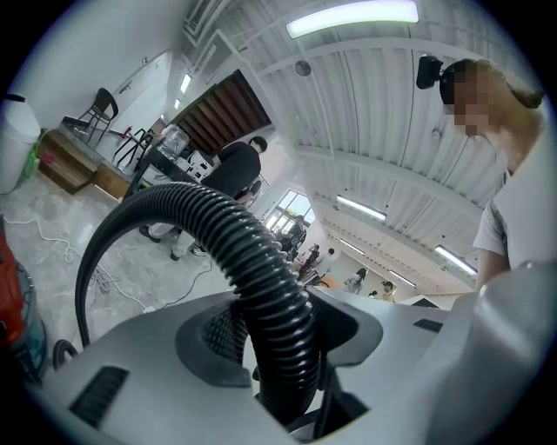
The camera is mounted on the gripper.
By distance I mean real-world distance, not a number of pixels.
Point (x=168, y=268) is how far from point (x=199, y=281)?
0.38 metres
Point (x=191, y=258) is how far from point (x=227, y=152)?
1.40 metres
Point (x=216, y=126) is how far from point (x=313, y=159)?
2.47 metres
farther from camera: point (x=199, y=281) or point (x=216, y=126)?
Point (x=216, y=126)
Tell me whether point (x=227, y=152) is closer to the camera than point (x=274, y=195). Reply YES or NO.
YES
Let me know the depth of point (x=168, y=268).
1.07 metres
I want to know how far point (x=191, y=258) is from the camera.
1.55 metres
